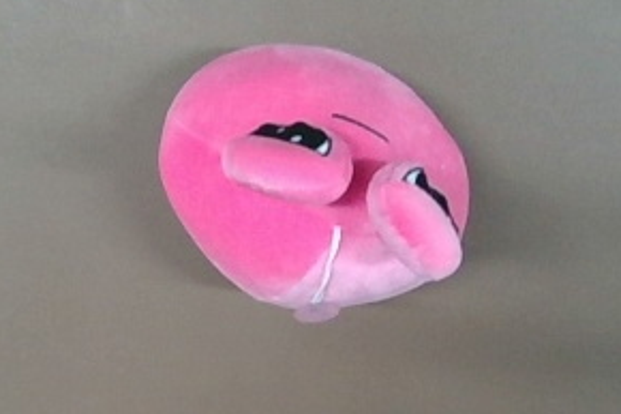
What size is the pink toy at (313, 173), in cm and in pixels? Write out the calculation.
Physical span ≈ 16.0 cm
Opposite edges: (180, 220), (443, 129)
Apparent span = sqrt((443 - 180)^2 + (220 - 129)^2) = 278 px
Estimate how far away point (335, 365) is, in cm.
60.0
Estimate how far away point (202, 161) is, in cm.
45.7
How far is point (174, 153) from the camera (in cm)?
48.5
